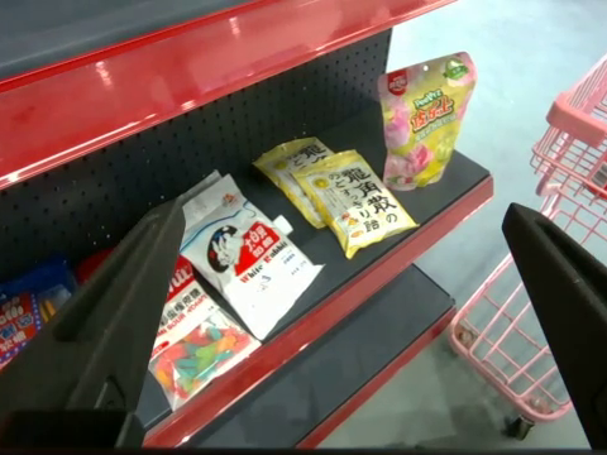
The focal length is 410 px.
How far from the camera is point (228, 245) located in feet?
1.920

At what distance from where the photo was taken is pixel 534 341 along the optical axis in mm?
1023

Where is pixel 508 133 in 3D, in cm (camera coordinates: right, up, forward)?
(83.2, 37.9, 165.2)

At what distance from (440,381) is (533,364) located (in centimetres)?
23.1

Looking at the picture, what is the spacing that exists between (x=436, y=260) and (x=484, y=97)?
101.1 centimetres

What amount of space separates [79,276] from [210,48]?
498 millimetres

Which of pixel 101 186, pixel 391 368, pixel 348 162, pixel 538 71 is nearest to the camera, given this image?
pixel 101 186

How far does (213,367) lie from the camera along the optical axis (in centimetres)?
51.3

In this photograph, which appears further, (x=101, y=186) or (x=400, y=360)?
(x=400, y=360)

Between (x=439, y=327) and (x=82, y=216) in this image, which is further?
(x=439, y=327)

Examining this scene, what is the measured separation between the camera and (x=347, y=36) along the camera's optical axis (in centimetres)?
26.7

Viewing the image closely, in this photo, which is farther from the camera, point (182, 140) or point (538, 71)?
point (538, 71)

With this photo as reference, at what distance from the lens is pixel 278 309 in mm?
563

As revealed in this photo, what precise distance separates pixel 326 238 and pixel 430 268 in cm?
63.1

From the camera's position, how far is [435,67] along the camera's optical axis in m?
0.624

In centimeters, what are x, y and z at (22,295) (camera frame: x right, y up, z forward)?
(-36.7, -8.9, 54.7)

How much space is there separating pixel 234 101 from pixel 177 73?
466 millimetres

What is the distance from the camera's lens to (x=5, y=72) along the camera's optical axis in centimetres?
17.9

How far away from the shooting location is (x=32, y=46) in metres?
0.190

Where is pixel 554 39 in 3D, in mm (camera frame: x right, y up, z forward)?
(1366, 1021, 2217)

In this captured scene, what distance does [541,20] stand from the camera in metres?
2.369

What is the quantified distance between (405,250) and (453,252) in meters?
0.634

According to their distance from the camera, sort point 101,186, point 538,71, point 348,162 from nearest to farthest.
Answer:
point 101,186 → point 348,162 → point 538,71
